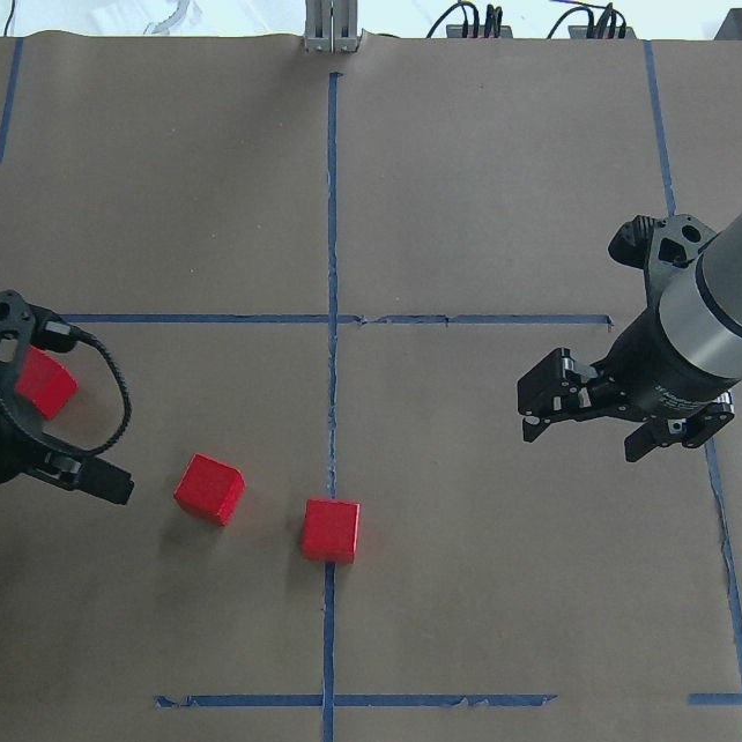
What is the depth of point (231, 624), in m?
0.782
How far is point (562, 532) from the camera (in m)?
0.817
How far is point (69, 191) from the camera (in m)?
0.955
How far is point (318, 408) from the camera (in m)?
0.860
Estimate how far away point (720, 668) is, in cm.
76.7
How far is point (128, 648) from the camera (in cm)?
77.0
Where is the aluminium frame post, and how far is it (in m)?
(328, 26), 0.992 m
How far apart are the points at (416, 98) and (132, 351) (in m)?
0.475
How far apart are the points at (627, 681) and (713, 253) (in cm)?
46.0
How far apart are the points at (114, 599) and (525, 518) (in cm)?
41.5
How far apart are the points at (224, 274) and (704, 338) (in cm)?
57.3
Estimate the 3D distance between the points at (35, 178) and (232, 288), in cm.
28.1
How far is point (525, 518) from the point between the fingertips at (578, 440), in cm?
17.3
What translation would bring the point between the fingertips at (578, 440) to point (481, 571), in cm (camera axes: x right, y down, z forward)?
-5.9, 13.3, 13.0
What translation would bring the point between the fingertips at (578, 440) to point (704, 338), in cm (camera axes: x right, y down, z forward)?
2.3, -6.7, -18.6
